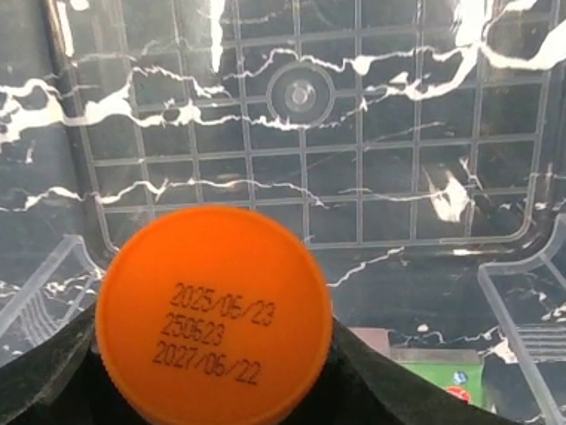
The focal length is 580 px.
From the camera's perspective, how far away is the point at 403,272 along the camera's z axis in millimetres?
260

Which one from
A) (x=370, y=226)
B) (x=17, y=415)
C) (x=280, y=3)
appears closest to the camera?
(x=17, y=415)

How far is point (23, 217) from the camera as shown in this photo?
25.4 centimetres

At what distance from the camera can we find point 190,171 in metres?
0.24

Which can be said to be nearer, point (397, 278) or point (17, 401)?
point (17, 401)

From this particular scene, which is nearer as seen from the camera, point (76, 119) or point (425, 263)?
point (76, 119)

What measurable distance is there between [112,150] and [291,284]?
0.542ft

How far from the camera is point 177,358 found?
0.09 meters

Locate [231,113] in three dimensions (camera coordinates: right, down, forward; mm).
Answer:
(-21, -39, 233)

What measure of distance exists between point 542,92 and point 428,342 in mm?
118

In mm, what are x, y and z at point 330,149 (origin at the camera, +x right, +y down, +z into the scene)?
(19, -25, 238)

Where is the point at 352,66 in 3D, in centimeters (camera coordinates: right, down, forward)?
(2.6, -5.5, 22.5)

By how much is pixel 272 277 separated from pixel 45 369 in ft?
0.13

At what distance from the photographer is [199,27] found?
22.0cm

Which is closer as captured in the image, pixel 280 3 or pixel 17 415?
pixel 17 415

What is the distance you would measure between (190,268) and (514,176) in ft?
0.60

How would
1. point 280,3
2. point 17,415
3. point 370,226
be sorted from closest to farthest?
point 17,415 → point 280,3 → point 370,226

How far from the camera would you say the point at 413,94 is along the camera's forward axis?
23.0 centimetres

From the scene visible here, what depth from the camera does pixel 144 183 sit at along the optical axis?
24.6 centimetres

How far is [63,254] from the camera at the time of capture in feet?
0.86

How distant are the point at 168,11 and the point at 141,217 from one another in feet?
0.29

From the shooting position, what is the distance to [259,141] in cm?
23.8

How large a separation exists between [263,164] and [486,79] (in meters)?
0.09
